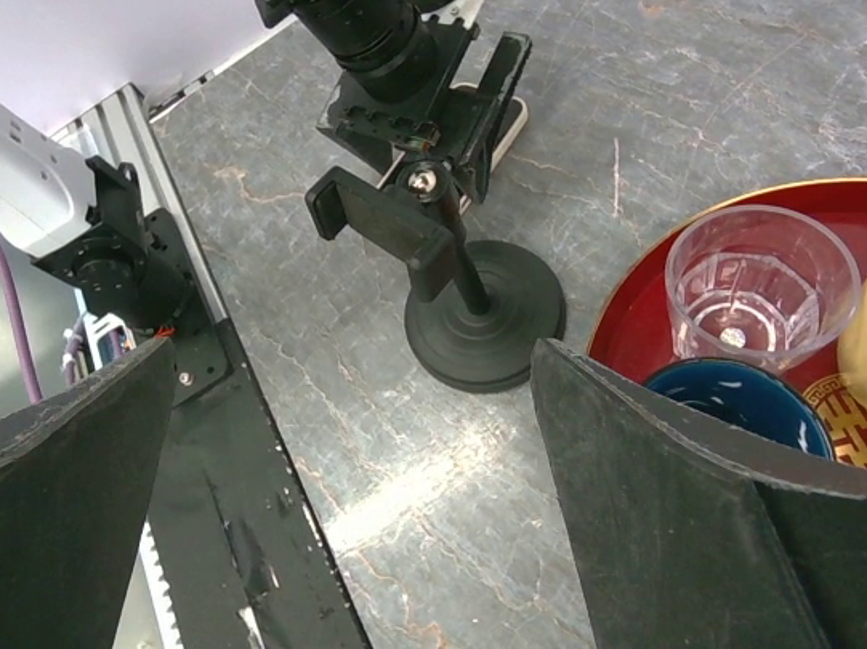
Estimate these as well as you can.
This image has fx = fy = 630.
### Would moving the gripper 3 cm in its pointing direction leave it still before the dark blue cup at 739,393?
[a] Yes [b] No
a

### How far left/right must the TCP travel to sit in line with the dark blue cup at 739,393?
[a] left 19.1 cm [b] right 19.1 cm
b

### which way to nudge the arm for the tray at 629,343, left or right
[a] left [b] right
b

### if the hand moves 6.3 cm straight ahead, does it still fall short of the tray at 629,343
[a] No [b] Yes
b

